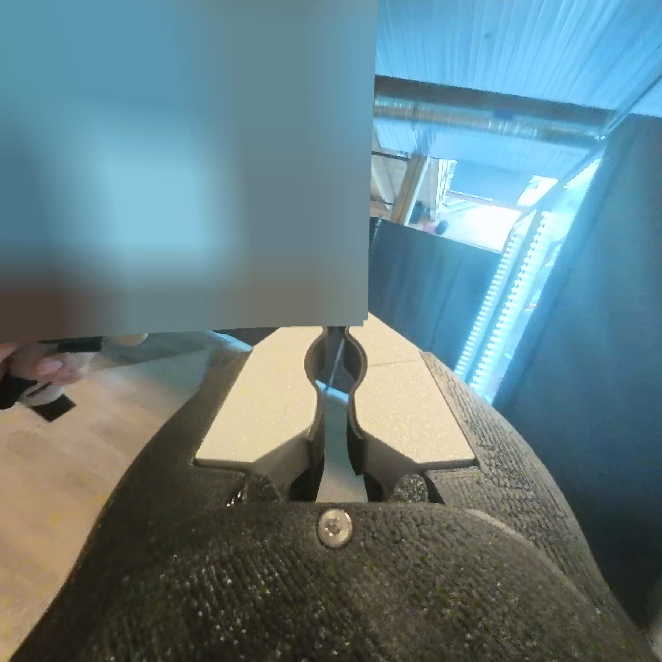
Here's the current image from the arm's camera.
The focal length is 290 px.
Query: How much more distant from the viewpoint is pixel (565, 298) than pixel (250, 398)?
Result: 100 cm
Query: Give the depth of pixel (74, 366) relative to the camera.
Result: 20 cm
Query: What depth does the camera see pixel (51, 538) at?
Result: 110 cm
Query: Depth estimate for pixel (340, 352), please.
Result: 281 cm
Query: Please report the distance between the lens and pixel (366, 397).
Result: 8 cm
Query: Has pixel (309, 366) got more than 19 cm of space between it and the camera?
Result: no
